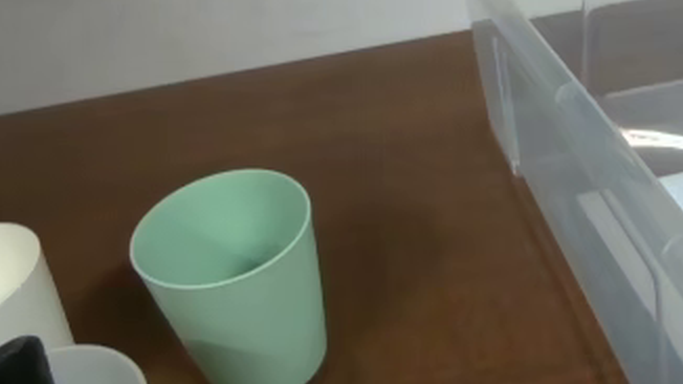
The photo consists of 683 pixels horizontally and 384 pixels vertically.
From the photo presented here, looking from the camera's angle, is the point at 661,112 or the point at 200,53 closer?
the point at 661,112

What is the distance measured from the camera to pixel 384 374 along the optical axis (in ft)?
1.056

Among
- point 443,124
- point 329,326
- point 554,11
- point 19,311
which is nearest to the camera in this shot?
point 19,311

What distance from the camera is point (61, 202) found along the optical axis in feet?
1.664

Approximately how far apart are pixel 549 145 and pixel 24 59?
0.504 meters

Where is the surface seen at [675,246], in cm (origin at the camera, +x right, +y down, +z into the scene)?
(8.2, 1.3, 16.3)

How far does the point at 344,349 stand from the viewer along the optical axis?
1.115 feet

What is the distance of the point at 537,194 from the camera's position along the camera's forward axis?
386 mm

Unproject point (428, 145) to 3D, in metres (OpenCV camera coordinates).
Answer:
(0.061, -0.033, 0.471)

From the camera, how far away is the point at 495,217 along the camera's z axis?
395mm

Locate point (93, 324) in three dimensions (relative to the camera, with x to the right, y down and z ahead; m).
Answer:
(-0.136, 0.072, 0.393)

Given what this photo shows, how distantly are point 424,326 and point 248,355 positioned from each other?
0.305ft

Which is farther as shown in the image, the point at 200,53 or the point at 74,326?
the point at 200,53

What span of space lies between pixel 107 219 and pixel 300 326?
0.760 feet

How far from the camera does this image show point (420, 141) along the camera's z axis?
478mm

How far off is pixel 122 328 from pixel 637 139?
327 millimetres

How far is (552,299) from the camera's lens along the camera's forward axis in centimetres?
33.6

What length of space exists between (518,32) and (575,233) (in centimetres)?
10.7

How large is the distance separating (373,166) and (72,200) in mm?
221

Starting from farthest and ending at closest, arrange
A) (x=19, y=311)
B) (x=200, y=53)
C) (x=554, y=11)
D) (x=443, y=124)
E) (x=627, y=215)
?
(x=200, y=53)
(x=443, y=124)
(x=554, y=11)
(x=19, y=311)
(x=627, y=215)

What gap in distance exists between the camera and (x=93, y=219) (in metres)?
0.480

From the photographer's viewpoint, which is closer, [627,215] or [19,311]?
[627,215]

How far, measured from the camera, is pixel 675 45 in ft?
1.482
